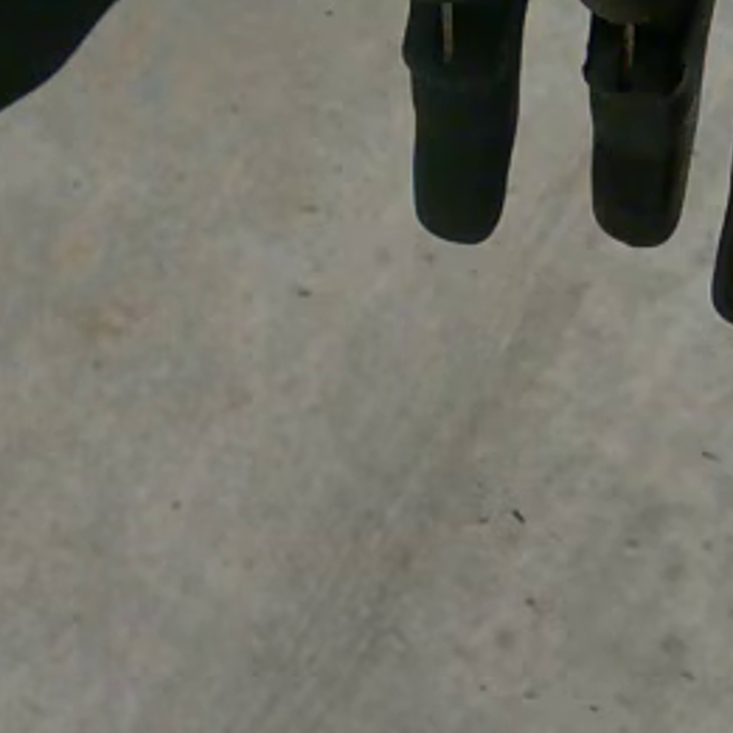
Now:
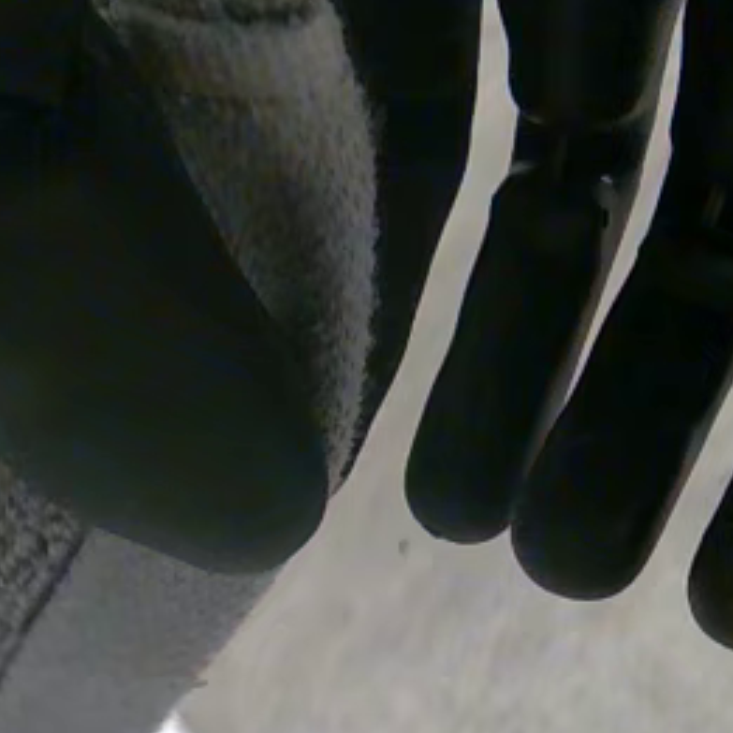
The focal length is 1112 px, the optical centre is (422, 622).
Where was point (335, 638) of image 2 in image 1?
out of view
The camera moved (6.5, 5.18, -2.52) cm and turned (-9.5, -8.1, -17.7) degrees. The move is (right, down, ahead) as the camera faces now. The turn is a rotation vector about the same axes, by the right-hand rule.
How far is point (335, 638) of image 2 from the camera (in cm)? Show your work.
Same point in image 1: out of view, so can't triangulate
Depth ~ 77.1 cm
